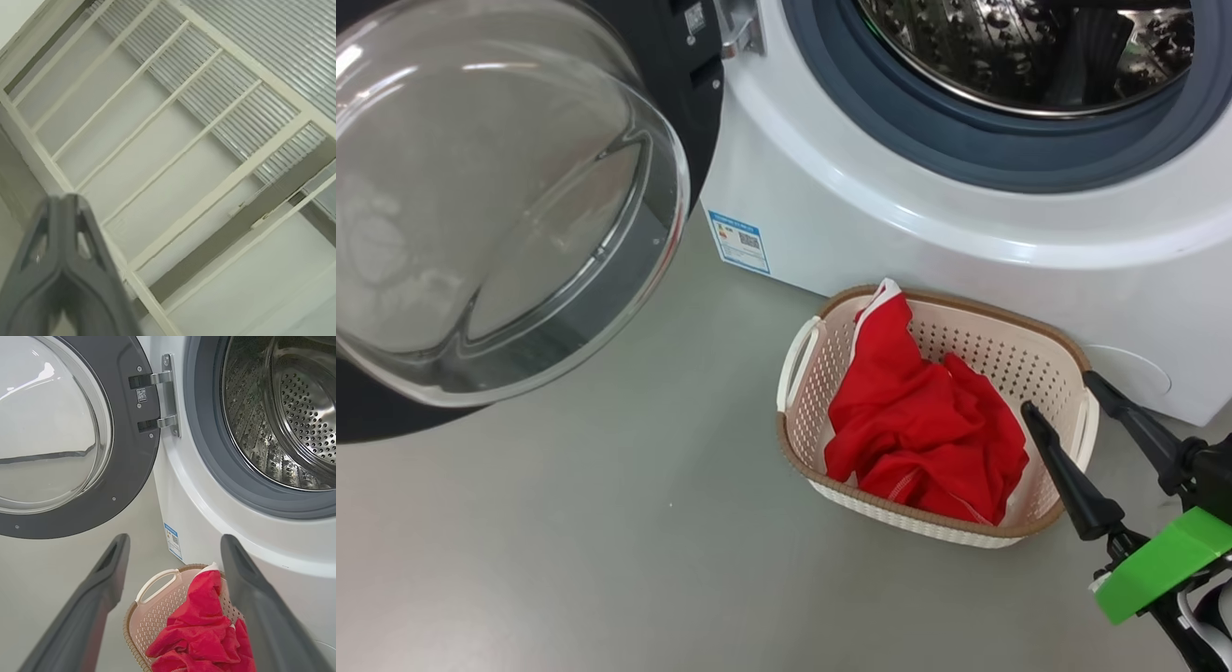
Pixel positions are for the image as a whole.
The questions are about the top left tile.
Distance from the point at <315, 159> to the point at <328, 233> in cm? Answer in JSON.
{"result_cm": 19}
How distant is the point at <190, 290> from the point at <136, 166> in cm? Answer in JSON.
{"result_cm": 39}
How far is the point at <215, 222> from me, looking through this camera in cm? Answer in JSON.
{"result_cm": 122}
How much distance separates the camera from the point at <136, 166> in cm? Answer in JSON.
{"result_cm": 131}
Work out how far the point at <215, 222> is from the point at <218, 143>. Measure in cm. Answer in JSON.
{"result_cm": 23}
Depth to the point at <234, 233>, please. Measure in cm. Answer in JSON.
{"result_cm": 121}
